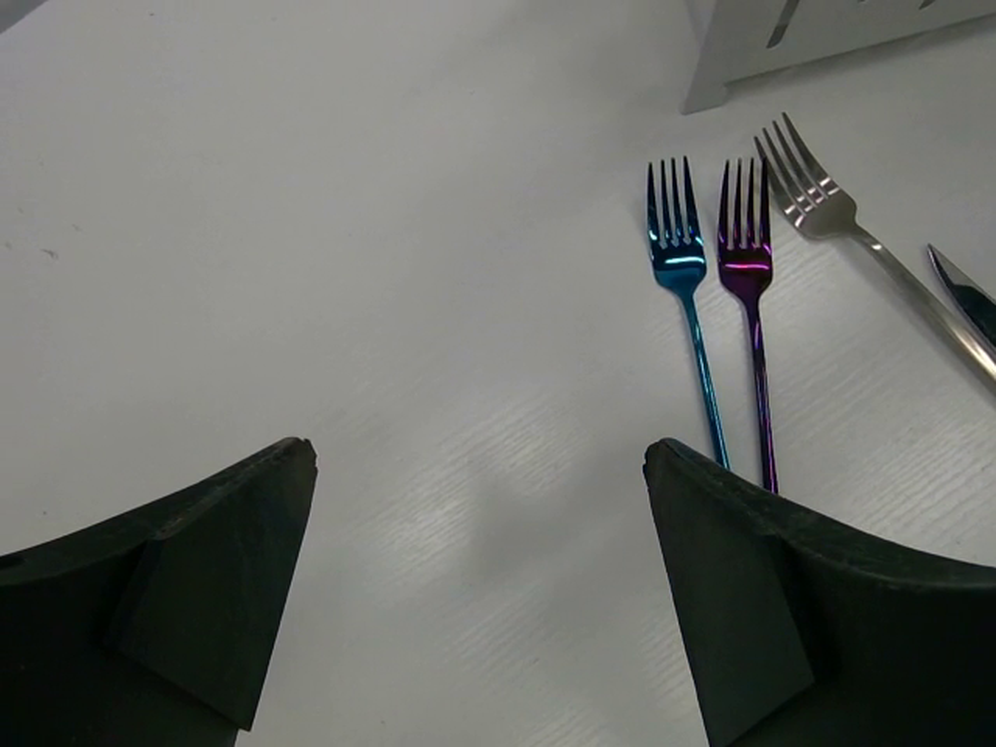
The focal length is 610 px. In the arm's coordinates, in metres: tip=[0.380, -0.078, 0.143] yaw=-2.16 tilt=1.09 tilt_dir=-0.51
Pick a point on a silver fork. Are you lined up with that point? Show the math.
Silver fork: at (841, 218)
Spot straight below the gripper: (533, 472)
Gap right in the image ≈ 0.142 m
Gap up in the image ≈ 0.111 m
Image right, in the arm's axes = (cos(yaw), sin(yaw)) = (cos(-2.16), sin(-2.16)) = (-0.556, -0.831)
Image up, in the arm's axes = (-sin(yaw), cos(yaw)) = (0.831, -0.556)
Move = gap right × image right + gap up × image up = 0.142 × (-0.556, -0.831) + 0.111 × (0.831, -0.556) = (0.013, -0.180) m
Target = tip + move = (0.380, -0.078) + (0.013, -0.180) = (0.393, -0.258) m
Distance to move = √(0.013² + (-0.180)²) = 0.180 m
Lined up (within 0.02 m)? 0.180 ≥ 0.02, so no
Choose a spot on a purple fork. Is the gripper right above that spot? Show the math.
Purple fork: at (747, 287)
Spot straight below the gripper: (533, 472)
Gap right in the image ≈ 0.099 m
Gap up in the image ≈ 0.081 m
Image right, in the arm's axes = (cos(yaw), sin(yaw)) = (cos(-2.16), sin(-2.16)) = (-0.556, -0.831)
Image up, in the arm's axes = (-sin(yaw), cos(yaw)) = (0.831, -0.556)
Move = gap right × image right + gap up × image up = 0.099 × (-0.556, -0.831) + 0.081 × (0.831, -0.556) = (0.012, -0.127) m
Target = tip + move = (0.380, -0.078) + (0.012, -0.127) = (0.392, -0.205) m
Distance to move = √(0.012² + (-0.127)²) = 0.128 m
Lined up (within 0.02 m)? 0.128 ≥ 0.02, so no
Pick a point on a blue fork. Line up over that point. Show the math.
Blue fork: at (685, 298)
Spot straight below the gripper: (533, 472)
Gap right in the image ≈ 0.072 m
Gap up in the image ≈ 0.077 m
Image right, in the arm's axes = (cos(yaw), sin(yaw)) = (cos(-2.16), sin(-2.16)) = (-0.556, -0.831)
Image up, in the arm's axes = (-sin(yaw), cos(yaw)) = (0.831, -0.556)
Move = gap right × image right + gap up × image up = 0.072 × (-0.556, -0.831) + 0.077 × (0.831, -0.556) = (0.024, -0.103) m
Target = tip + move = (0.380, -0.078) + (0.024, -0.103) = (0.404, -0.181) m
Distance to move = √(0.024² + (-0.103)²) = 0.106 m
Lined up already (within 0.02 m)? 0.106 ≥ 0.02, so no
